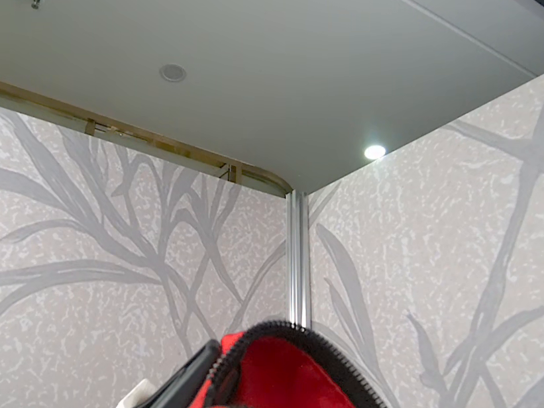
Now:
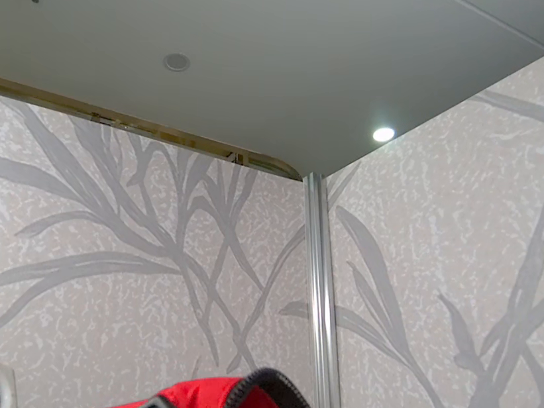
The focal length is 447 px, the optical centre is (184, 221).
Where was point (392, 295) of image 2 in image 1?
[365, 313]
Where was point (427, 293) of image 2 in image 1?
[397, 312]
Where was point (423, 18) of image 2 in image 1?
[415, 42]
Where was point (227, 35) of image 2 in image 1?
[223, 49]
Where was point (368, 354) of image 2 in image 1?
hidden
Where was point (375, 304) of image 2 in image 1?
[349, 321]
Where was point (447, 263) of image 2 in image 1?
[417, 284]
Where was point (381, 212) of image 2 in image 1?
[358, 232]
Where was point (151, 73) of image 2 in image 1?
[147, 82]
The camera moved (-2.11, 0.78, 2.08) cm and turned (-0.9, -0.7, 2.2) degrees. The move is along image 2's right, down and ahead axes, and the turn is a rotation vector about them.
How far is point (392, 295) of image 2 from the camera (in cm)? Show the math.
Same point in image 1: (365, 313)
Lens distortion: small, but non-square pixels can throw off triangulation
Depth by eye ≈ 71.5 cm
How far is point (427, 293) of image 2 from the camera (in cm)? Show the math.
Same point in image 1: (397, 312)
Lens distortion: small, but non-square pixels can throw off triangulation
Depth by eye ≈ 65.9 cm
